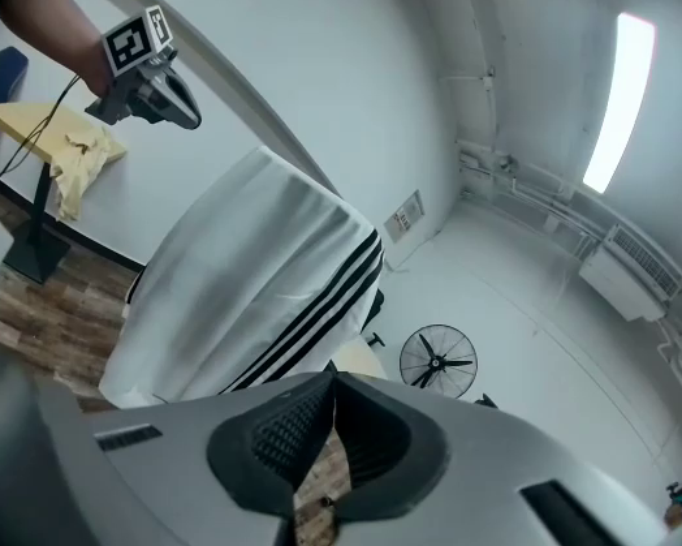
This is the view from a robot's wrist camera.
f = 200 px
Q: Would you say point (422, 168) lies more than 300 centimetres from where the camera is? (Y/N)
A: N
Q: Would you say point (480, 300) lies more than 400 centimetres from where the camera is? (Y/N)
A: N
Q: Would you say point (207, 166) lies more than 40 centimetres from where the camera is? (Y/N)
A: Y
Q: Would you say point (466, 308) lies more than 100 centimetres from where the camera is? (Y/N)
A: Y
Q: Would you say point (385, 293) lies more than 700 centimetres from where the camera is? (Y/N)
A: N
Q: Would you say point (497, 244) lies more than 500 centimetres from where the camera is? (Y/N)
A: N
